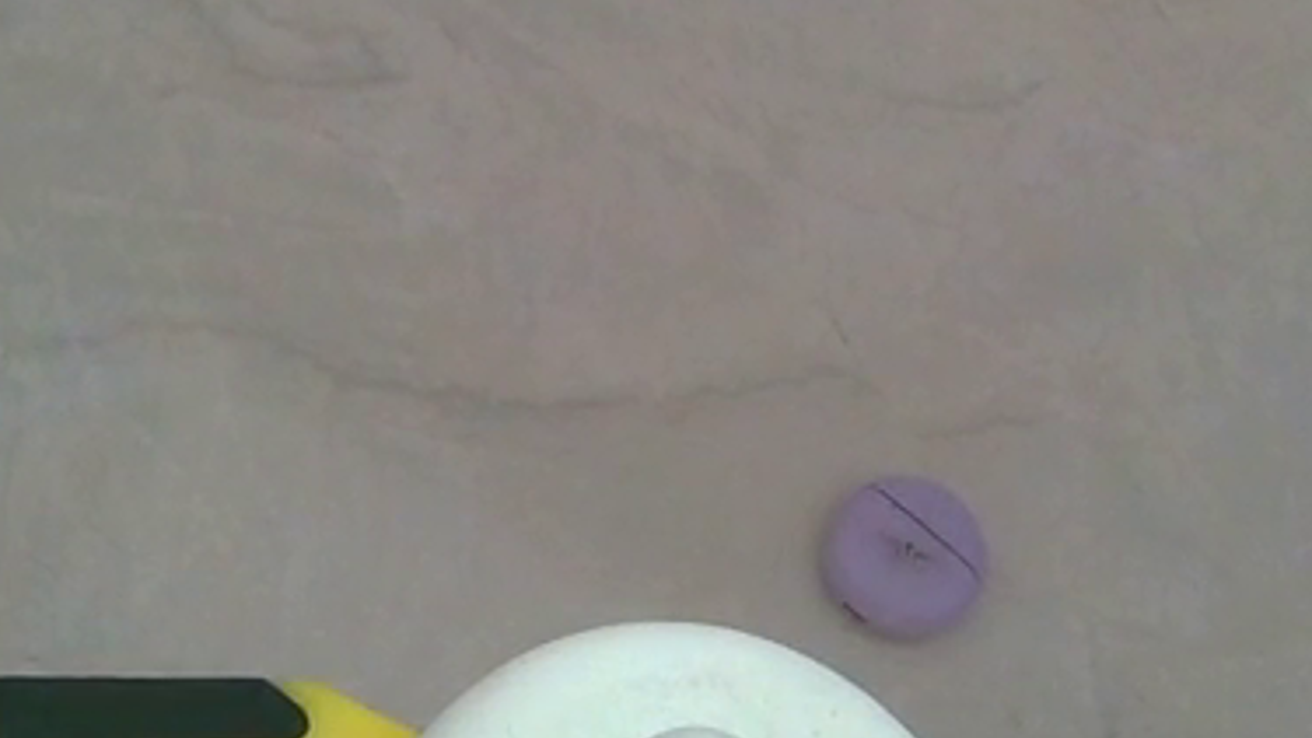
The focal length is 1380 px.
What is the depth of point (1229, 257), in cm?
50.0
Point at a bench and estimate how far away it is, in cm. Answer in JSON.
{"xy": [257, 180], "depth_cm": 48.7}
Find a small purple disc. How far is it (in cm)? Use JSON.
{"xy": [904, 557], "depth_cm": 41.7}
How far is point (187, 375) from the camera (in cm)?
45.1
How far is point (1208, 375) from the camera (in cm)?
47.7
